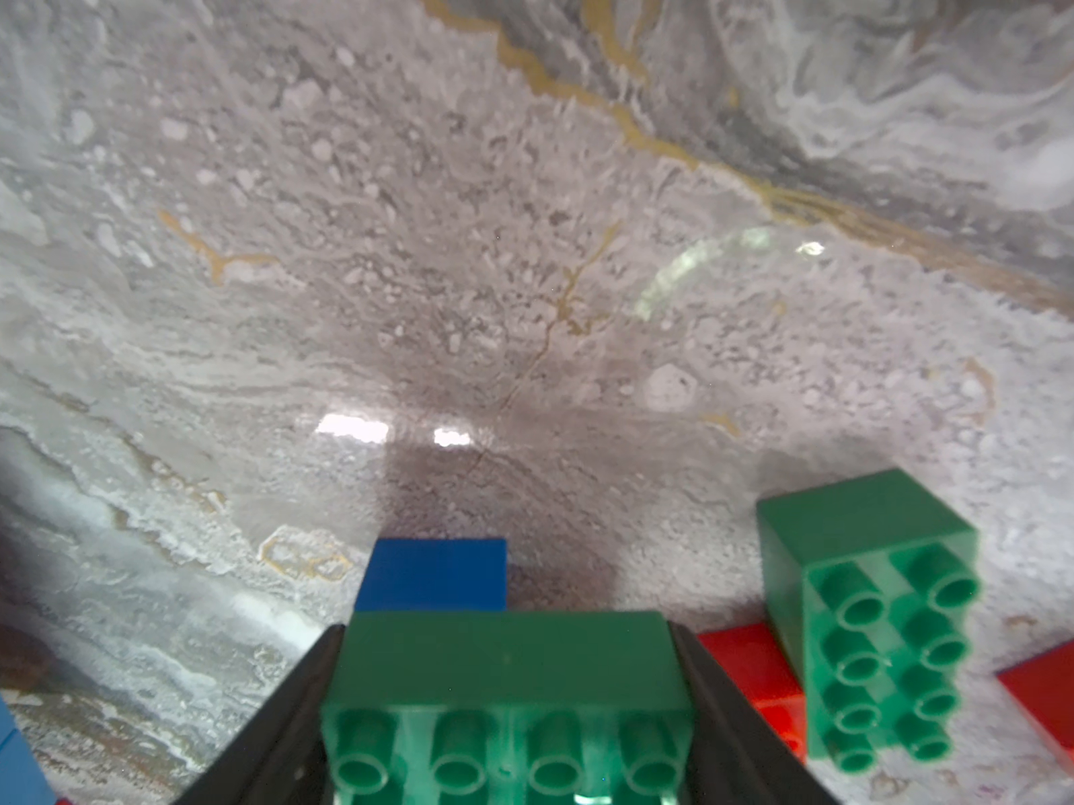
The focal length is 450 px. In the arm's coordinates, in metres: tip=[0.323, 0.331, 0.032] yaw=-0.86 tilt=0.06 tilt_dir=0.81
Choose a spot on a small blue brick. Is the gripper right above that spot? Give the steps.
Small blue brick: at (432, 573)
Going straight down, the gripper lands at: (504, 652)
Gap right in the image ≈ -0.016 m
Gap up in the image ≈ 0.009 m
Image right, in the arm's axes = (cos(yaw), sin(yaw)) = (cos(-0.86), sin(-0.86)) = (0.652, -0.758)
Image up, in the arm's axes = (-sin(yaw), cos(yaw)) = (0.758, 0.652)
Move = gap right * image right + gap up * image up = -0.016 * (0.652, -0.758) + 0.009 * (0.758, 0.652) = (-0.004, 0.018) m
Goal = tip + move = (0.323, 0.331) + (-0.004, 0.018) = (0.319, 0.349) m
Length of the move = sqrt((-0.004)^2 + 0.018^2) = 0.018 m
Lined up (within 0.02 m)? 0.018 < 0.02, so yes
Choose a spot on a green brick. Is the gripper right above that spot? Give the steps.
Green brick: at (505, 669)
Going straight down, the gripper lands at: (504, 652)
Gap right in the image ≈ 0.001 m
Gap up in the image ≈ 0.010 m, after correcting for the viewing angle (in raw pixels, the point is below the landing spot)
Image right, in the arm's axes = (cos(yaw), sin(yaw)) = (cos(-0.86), sin(-0.86)) = (0.652, -0.758)
Image up, in the arm's axes = (-sin(yaw), cos(yaw)) = (0.758, 0.652)
Move = gap right * image right + gap up * image up = 0.001 * (0.652, -0.758) + 0.010 * (0.758, 0.652) = (0.008, 0.006) m
Goal = tip + move = (0.323, 0.331) + (0.008, 0.006) = (0.331, 0.337) m
Length of the move = sqrt(0.008^2 + 0.006^2) = 0.010 m
Lined up (within 0.02 m)? 0.010 < 0.02, so yes
